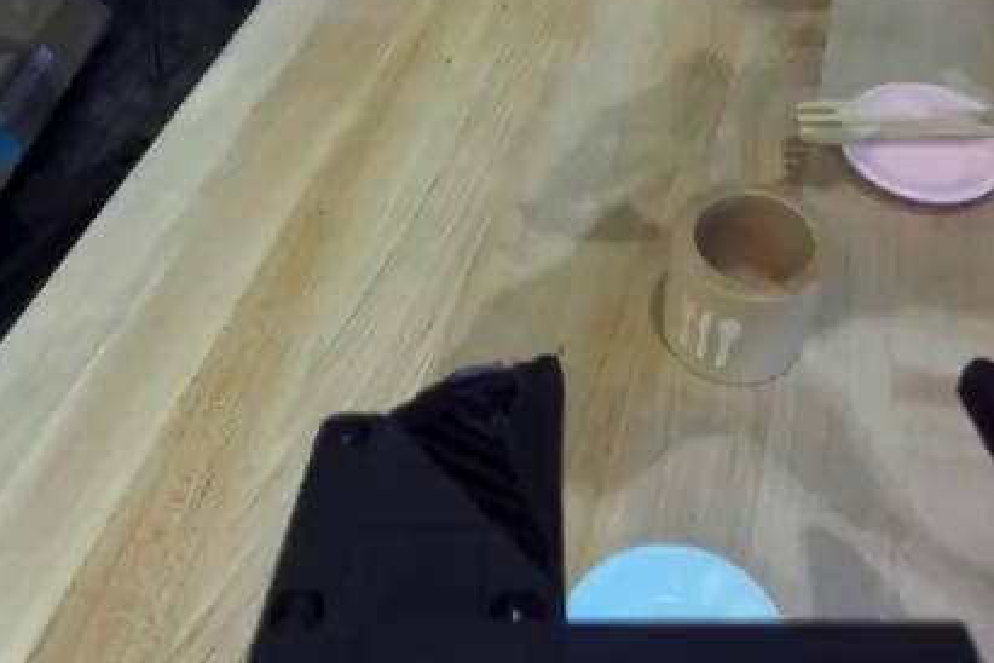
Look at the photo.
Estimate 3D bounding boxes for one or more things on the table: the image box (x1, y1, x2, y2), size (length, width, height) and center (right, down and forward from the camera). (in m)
wooden cup: [663, 186, 825, 385], [0.058, 0.055, 0.058], [0.094, -0.016, 0.339] m

